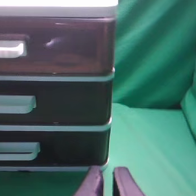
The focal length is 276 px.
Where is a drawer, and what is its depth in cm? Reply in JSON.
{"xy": [21, 45], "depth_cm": 35.7}
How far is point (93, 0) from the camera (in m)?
0.351
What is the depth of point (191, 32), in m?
0.660
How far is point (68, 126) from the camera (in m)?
0.438
